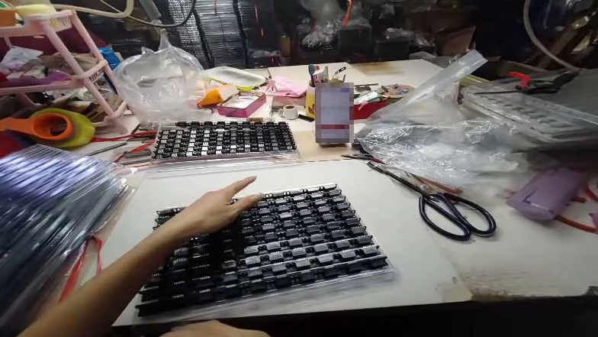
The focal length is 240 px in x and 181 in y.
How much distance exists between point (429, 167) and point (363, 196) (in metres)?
0.149

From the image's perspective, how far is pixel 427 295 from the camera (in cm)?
31.2

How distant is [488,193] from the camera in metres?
0.470

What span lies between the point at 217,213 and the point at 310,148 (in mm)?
330

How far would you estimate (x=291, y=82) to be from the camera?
79.1 cm

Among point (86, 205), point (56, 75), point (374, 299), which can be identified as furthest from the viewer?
point (56, 75)

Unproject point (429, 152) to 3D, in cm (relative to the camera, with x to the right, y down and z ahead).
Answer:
(25.5, -4.2, 49.8)

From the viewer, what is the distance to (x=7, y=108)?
1.891 feet

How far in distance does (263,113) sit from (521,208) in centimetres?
63.8

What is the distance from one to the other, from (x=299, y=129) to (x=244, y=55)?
2.286 metres

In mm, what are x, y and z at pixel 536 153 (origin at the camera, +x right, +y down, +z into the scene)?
(448, -40, 495)

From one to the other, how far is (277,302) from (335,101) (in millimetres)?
471

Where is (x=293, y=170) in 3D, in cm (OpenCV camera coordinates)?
(-1.5, 0.5, 49.8)

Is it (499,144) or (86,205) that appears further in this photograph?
(499,144)

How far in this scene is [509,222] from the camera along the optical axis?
1.383 ft

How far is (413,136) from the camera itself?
0.537 meters

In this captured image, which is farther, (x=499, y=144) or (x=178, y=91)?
(x=178, y=91)

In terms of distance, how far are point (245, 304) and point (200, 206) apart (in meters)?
0.164

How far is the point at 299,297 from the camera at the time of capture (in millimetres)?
297

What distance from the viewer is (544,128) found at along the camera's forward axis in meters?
0.453

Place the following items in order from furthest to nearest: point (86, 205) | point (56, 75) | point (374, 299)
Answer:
point (56, 75) → point (86, 205) → point (374, 299)

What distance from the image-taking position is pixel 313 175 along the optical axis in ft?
1.610

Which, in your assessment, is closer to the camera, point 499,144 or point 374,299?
point 374,299
